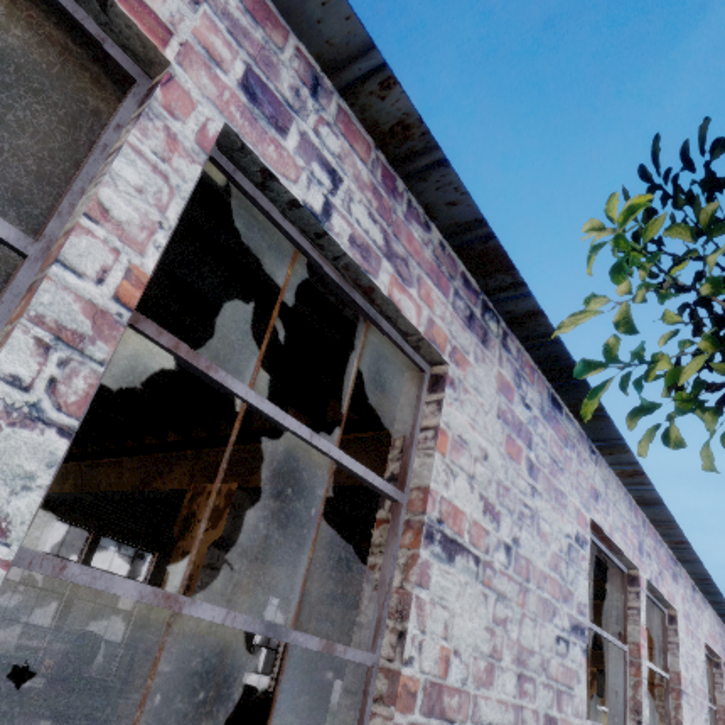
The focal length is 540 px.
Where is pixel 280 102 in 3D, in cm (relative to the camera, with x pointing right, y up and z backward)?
(-34, 107, -229)

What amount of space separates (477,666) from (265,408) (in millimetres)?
1912

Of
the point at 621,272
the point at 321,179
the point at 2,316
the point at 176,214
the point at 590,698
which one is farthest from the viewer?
the point at 590,698

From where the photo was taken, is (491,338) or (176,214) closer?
(176,214)

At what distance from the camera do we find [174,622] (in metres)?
4.78

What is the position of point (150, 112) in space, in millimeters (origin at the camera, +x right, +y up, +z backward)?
(-683, 797, -1757)

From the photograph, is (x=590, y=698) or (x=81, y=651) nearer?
(x=81, y=651)

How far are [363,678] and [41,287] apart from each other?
2.06 m

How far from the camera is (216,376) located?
1930mm

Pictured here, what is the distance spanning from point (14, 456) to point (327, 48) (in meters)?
2.13

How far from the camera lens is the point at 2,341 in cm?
132

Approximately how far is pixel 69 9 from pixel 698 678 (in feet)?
32.4

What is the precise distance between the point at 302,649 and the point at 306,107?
1902cm

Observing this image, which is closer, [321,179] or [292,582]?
[321,179]

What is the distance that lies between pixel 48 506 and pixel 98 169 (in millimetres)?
13171

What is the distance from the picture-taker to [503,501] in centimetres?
339

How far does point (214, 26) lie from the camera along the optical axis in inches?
81.0

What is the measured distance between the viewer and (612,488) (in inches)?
215

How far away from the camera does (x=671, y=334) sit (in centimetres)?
237

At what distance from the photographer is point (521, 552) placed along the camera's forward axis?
3498mm

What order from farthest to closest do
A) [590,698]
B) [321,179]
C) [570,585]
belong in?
[590,698] > [570,585] > [321,179]

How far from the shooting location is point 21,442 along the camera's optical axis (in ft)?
4.17

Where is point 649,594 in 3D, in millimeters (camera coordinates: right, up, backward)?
(3475, -2832, -6552)
